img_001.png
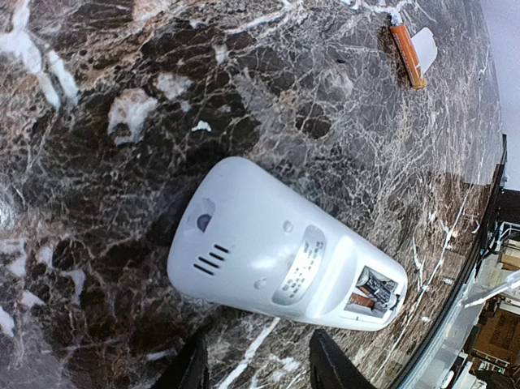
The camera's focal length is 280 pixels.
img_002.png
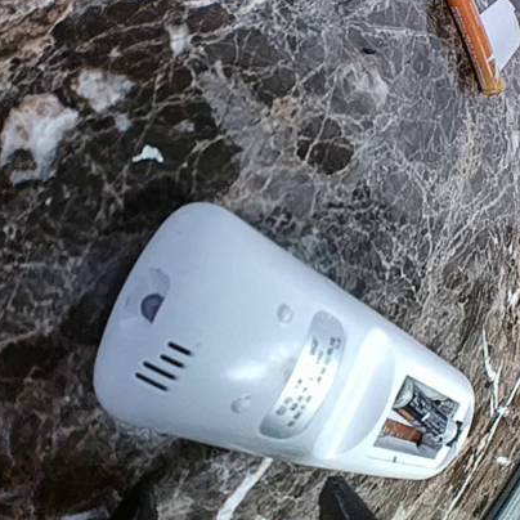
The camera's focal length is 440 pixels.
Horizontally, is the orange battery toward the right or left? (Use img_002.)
right
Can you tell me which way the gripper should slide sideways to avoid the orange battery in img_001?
left
